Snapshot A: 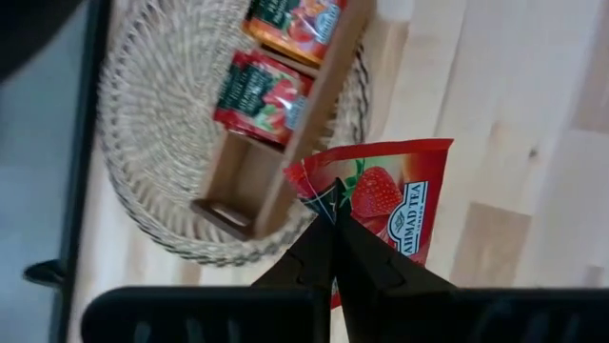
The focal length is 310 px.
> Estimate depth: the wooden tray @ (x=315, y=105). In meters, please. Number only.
0.26
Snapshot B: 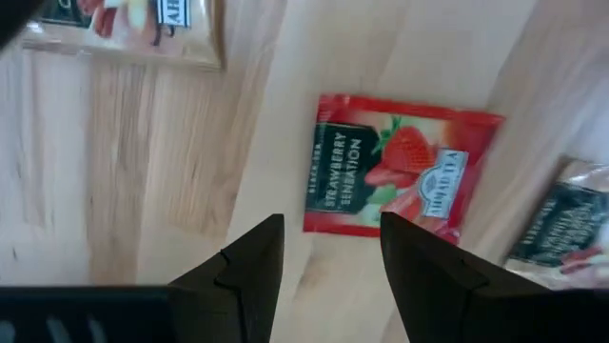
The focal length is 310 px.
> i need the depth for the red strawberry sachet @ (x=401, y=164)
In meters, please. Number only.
0.14
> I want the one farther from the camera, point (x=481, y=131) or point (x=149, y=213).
point (x=149, y=213)
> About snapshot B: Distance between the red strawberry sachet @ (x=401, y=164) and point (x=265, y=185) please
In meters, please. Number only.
0.06
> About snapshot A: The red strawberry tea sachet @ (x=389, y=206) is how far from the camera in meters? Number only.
0.12
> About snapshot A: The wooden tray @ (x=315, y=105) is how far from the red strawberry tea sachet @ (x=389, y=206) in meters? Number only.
0.16
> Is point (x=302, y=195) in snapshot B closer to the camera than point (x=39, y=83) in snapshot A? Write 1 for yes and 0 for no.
1
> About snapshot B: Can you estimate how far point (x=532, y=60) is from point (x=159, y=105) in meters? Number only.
0.15
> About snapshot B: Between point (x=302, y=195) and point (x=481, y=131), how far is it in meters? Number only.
0.08
